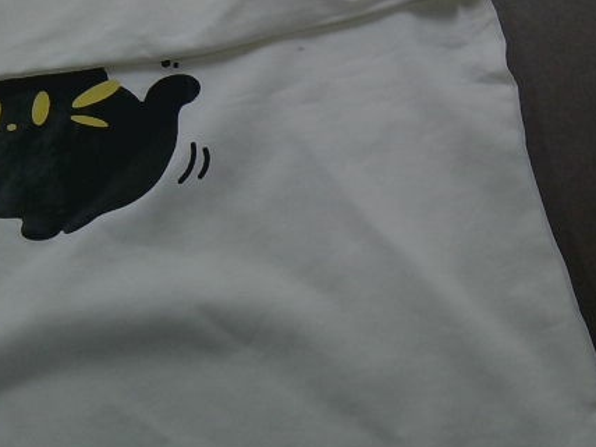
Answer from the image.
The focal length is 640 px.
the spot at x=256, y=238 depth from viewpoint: 30.4 cm
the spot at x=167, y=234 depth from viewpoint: 31.7 cm
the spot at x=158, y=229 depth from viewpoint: 31.9 cm
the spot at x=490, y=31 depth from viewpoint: 30.1 cm
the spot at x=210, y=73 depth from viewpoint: 33.5 cm
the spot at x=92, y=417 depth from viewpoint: 30.4 cm
